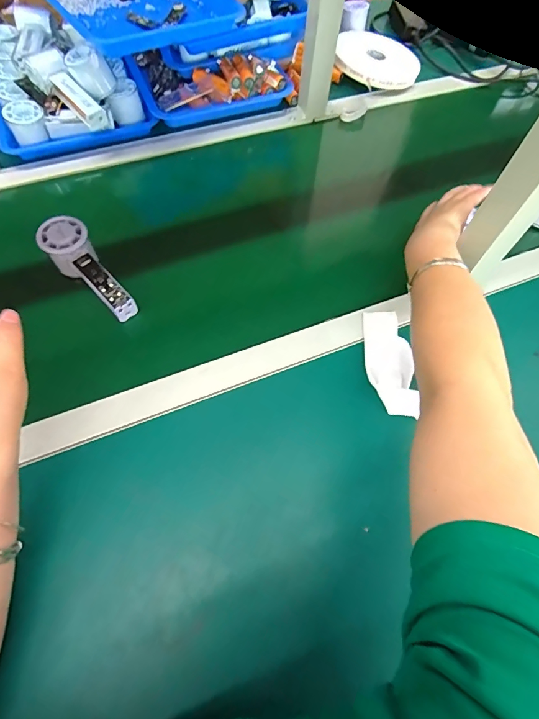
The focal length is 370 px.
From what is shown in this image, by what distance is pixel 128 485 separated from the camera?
1.257 feet

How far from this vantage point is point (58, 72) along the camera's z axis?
0.572 metres

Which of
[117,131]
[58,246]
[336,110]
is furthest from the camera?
[336,110]

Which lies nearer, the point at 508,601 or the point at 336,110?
the point at 508,601

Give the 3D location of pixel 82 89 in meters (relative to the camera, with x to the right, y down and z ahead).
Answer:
(-0.292, -0.424, 0.581)

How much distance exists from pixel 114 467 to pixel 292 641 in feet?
0.778

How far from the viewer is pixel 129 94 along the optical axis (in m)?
0.607

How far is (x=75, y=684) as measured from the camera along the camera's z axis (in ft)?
1.018

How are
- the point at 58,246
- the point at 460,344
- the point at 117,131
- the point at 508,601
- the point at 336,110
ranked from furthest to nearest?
the point at 336,110 → the point at 117,131 → the point at 58,246 → the point at 460,344 → the point at 508,601

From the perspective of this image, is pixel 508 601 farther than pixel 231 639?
No

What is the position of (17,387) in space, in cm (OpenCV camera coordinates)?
(-20.5, 2.2, 30.1)

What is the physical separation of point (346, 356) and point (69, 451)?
0.327m

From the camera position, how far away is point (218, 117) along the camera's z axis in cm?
66.5

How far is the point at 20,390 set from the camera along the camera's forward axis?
11.99 inches

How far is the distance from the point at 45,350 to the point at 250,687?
1.426ft

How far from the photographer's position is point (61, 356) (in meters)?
0.501

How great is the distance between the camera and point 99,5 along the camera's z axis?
0.585 meters

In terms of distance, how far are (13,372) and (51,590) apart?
20.2 cm

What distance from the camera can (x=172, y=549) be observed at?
1.200ft

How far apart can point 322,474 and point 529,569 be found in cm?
24.2

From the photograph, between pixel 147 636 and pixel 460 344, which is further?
pixel 147 636

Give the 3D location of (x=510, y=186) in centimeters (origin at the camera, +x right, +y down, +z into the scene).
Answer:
(23.3, -16.7, 35.9)

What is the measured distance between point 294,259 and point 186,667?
2.705 feet
